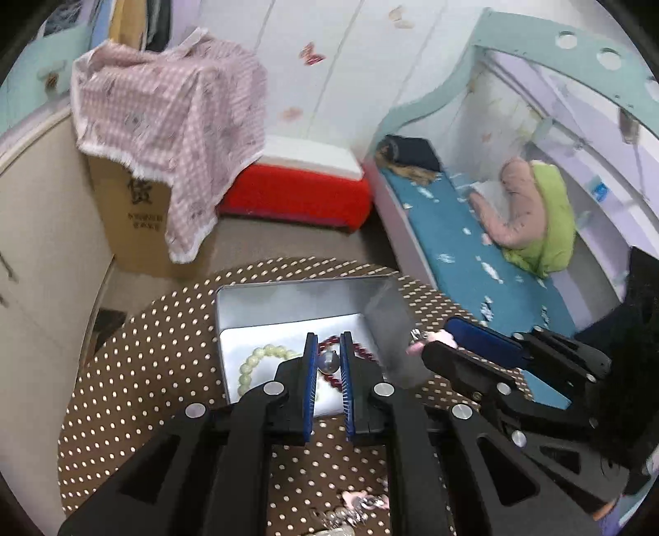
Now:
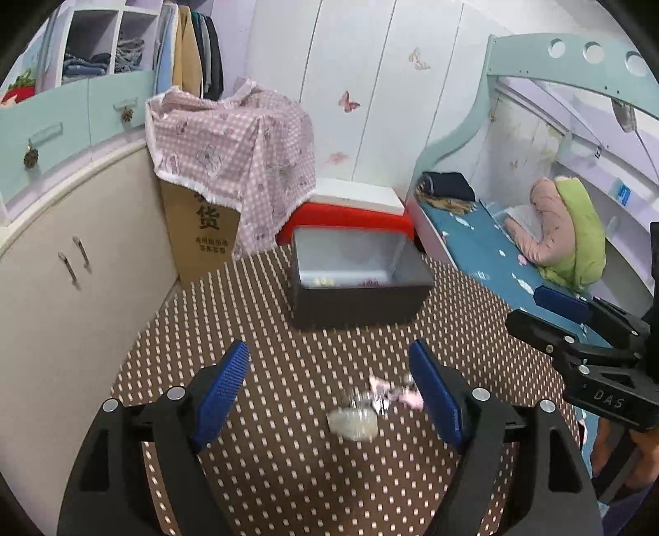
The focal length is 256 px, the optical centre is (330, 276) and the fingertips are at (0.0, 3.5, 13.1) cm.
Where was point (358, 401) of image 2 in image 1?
[331, 519]
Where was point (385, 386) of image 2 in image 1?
[361, 497]
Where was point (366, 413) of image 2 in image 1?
[343, 529]
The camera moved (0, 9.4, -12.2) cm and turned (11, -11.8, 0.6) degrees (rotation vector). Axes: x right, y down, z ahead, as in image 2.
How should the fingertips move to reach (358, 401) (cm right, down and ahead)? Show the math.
In image 1: (331, 519)
Lens distortion: too large to triangulate
Depth by eye ~ 20.9 cm
Right of the camera ~ 2.5 cm
Down from the camera ~ 11.2 cm
Offset = (right, down, depth) - fingertips = (2.5, 11.2, 20.9) - (0.0, 3.5, 13.1) = (2.5, 7.7, 7.8) cm
Would closing now pinch that exact spot? no
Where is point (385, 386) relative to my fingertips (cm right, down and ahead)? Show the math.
In image 1: (361, 497)
Lens distortion: too large to triangulate
Depth by eye ~ 22.3 cm
Right of the camera ~ 5.3 cm
Down from the camera ~ 10.5 cm
Offset = (right, down, depth) - fingertips = (5.3, 10.5, 22.3) - (0.0, 3.5, 13.1) = (5.3, 7.0, 9.2) cm
Would closing now pinch that exact spot? no
